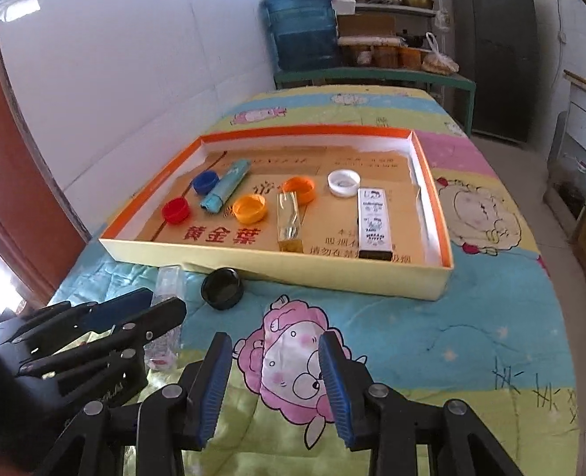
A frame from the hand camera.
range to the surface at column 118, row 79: 29.6 cm
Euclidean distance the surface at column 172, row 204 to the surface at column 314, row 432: 25.8 cm
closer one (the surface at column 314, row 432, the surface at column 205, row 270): The surface at column 314, row 432
